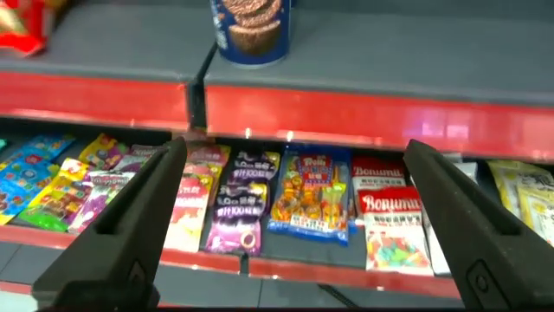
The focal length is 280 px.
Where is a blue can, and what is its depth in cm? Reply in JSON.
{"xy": [251, 31], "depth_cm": 22.2}
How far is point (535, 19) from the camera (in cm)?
29.6
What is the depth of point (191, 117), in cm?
25.1
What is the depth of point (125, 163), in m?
0.680
